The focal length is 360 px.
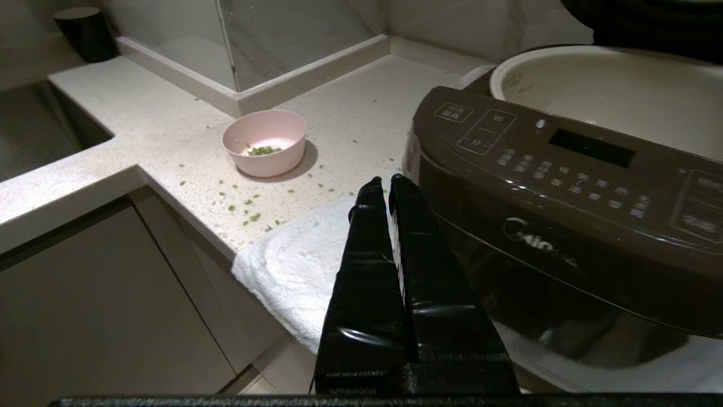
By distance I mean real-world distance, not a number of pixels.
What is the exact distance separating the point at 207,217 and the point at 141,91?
42.5 centimetres

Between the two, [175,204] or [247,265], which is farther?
[175,204]

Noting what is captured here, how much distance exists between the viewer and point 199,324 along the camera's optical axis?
809 mm

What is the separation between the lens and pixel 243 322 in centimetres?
78.7

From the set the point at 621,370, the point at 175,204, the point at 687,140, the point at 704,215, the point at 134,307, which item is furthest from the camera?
the point at 134,307

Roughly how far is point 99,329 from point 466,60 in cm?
84.5

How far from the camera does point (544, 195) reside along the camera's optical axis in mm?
182

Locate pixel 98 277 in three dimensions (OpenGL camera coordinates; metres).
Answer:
(-0.424, -0.115, -0.583)

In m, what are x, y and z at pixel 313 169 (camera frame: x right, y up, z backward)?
(-0.067, 0.052, -0.516)

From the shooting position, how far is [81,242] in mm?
539

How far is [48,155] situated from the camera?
844mm

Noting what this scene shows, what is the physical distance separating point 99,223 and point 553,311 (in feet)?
2.00

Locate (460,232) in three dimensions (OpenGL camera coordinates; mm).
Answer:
(61, -16, -222)

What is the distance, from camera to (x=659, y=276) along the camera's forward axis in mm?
159

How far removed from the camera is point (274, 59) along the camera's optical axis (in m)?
0.63

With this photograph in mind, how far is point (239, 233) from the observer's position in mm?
428

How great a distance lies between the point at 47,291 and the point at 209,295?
28.6 centimetres

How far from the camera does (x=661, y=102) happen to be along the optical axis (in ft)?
1.20

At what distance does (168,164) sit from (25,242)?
19.9 centimetres

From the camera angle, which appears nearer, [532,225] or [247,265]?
[532,225]

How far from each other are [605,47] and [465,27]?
1.244 ft

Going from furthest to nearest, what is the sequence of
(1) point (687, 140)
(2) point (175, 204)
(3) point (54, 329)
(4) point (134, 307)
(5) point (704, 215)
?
1. (4) point (134, 307)
2. (3) point (54, 329)
3. (2) point (175, 204)
4. (1) point (687, 140)
5. (5) point (704, 215)
